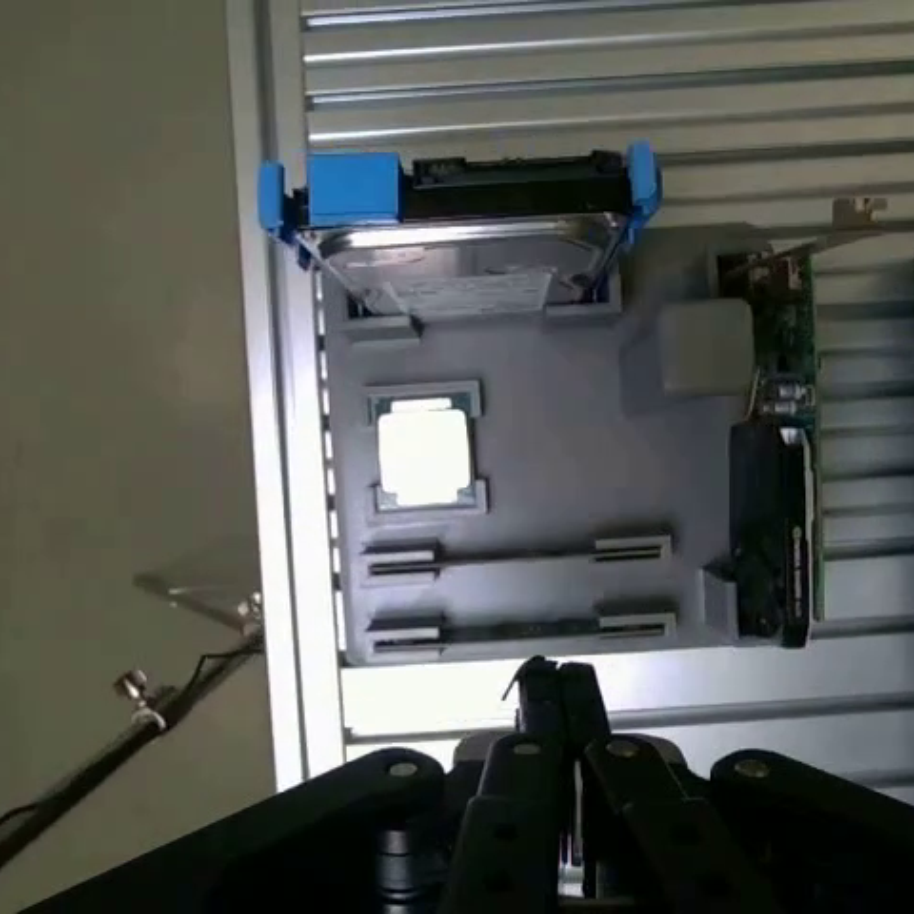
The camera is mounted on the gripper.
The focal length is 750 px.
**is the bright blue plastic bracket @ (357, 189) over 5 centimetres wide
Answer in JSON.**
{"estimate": false}

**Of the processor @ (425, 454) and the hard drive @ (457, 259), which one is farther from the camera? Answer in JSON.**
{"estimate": "processor"}

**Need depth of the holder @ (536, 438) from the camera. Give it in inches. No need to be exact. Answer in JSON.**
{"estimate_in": 14}

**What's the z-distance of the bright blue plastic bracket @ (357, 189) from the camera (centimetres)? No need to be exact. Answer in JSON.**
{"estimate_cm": 21}

